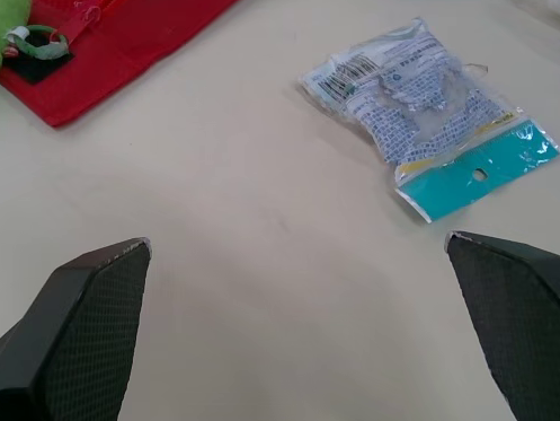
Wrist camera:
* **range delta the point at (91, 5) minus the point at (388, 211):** 0.051 m
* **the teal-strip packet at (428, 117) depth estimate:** 0.183 m
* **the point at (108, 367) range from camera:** 0.075 m
